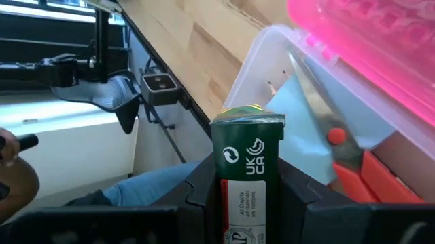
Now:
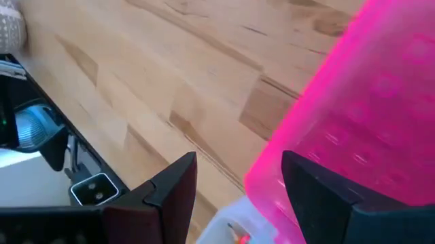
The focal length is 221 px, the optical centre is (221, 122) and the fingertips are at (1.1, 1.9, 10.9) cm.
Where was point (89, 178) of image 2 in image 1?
[157, 74]
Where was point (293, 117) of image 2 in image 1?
out of view
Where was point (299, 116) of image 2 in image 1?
out of view
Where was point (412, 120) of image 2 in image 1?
out of view
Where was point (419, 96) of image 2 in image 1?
out of view
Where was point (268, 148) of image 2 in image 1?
out of view
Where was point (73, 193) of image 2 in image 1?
[143, 79]
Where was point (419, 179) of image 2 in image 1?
out of view
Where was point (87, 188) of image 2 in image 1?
[154, 79]
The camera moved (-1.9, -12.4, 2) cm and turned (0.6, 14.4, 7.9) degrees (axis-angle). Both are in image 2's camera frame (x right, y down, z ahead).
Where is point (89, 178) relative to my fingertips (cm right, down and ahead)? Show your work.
Match in image 1: (157, 74)
Lens distortion: small
With the camera's turn undone = (157, 74) rotated by (-0.6, -14.4, -7.9) degrees = (84, 85)
Disparity in y = 85 − 178 = -93 px
Pixels from centre = 85 − 122 = -37 px
Depth = (focal length × move down − pixels from centre × move ahead) ÷ disparity = (221 × (-12.4) − (-37) × 2) ÷ (-93) = (-2740.4 − (-74)) ÷ (-93) = -2666.4 ÷ (-93) = 28.7 cm
Right of the camera ≈ -17.4 cm
Down from the camera ≈ 7.4 cm
From the fingertips = (right, down, depth) − fingertips = (-17.4, 7.4, 28.7) − (1.1, 1.9, 10.9) = (-18.5, 5.5, 17.8) cm
Would the fingertips close on that exact spot? no
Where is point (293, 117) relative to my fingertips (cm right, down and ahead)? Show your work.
Match in image 1: out of view, so can't triangulate
Depth ≈ 13.5 cm
Right of the camera = (x − centre x) × depth ÷ focal length = (293 − 221) × 13.5 ÷ 221 = 4.4 cm
Down from the camera = (y − centre y) × depth ÷ focal length = (117 − 122) × 13.5 ÷ 221 = -0.3 cm
From the fingertips = (right, down, depth) − fingertips = (4.4, -0.3, 13.5) − (1.1, 1.9, 10.9) = (3.3, -2.2, 2.6) cm
Would the fingertips close on that exact spot? no
